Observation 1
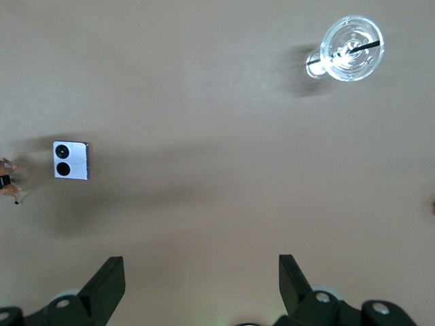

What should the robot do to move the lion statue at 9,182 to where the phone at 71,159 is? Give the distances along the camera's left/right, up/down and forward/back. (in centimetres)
15 centimetres right, 5 centimetres up, 1 centimetre back
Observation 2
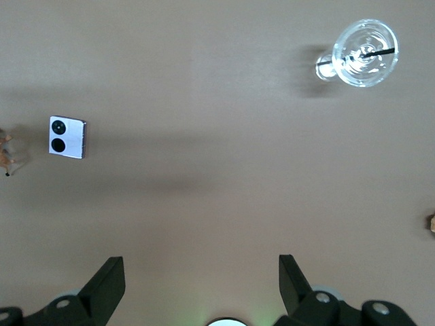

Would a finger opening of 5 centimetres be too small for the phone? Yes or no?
yes
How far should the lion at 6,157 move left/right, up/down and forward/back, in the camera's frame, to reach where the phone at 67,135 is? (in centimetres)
16 centimetres right, 5 centimetres up, 3 centimetres back
